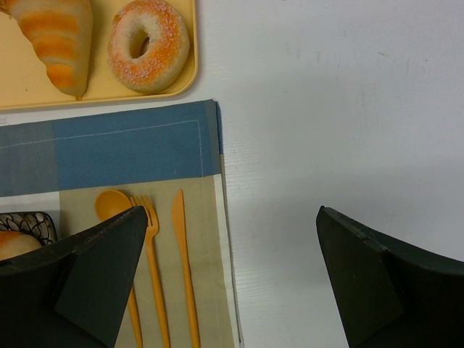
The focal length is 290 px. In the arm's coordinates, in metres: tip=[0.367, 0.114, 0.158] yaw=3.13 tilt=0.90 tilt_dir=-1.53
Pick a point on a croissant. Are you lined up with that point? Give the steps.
Croissant: pixel (56, 25)
Spot straight below the gripper: (241, 198)
Gap right in the image ≈ -0.177 m
Gap up in the image ≈ 0.170 m
Image right, in the arm's axes = (cos(yaw), sin(yaw)) = (cos(3.13), sin(3.13)) = (-1.000, 0.012)
Image up, in the arm's axes = (-sin(yaw), cos(yaw)) = (-0.012, -1.000)
Move = gap right * image right + gap up * image up = -0.177 * (-1.000, 0.012) + 0.170 * (-0.012, -1.000) = (0.175, -0.172) m
New position = tip + move = (0.367, 0.114) + (0.175, -0.172) = (0.542, -0.058) m
Length of the move = sqrt(0.175^2 + (-0.172)^2) = 0.245 m
Lined up (within 0.02 m)? 0.245 >= 0.02, so no
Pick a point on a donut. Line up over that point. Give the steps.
Donut: pixel (148, 46)
Spot straight below the gripper: (241, 198)
Gap right in the image ≈ -0.090 m
Gap up in the image ≈ 0.152 m
Image right, in the arm's axes = (cos(yaw), sin(yaw)) = (cos(3.13), sin(3.13)) = (-1.000, 0.012)
Image up, in the arm's axes = (-sin(yaw), cos(yaw)) = (-0.012, -1.000)
Move = gap right * image right + gap up * image up = -0.090 * (-1.000, 0.012) + 0.152 * (-0.012, -1.000) = (0.088, -0.153) m
New position = tip + move = (0.367, 0.114) + (0.088, -0.153) = (0.455, -0.039) m
Length of the move = sqrt(0.088^2 + (-0.153)^2) = 0.177 m
Already lined up (within 0.02 m)? 0.177 >= 0.02, so no
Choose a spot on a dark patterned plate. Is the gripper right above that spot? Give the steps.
Dark patterned plate: pixel (36, 224)
Spot straight below the gripper: (241, 198)
Gap right in the image ≈ -0.214 m
Gap up in the image ≈ -0.026 m
Image right, in the arm's axes = (cos(yaw), sin(yaw)) = (cos(3.13), sin(3.13)) = (-1.000, 0.012)
Image up, in the arm's axes = (-sin(yaw), cos(yaw)) = (-0.012, -1.000)
Move = gap right * image right + gap up * image up = -0.214 * (-1.000, 0.012) + (-0.026) * (-0.012, -1.000) = (0.214, 0.023) m
New position = tip + move = (0.367, 0.114) + (0.214, 0.023) = (0.581, 0.137) m
Length of the move = sqrt(0.214^2 + 0.023^2) = 0.215 m
Lined up (within 0.02 m)? 0.215 >= 0.02, so no
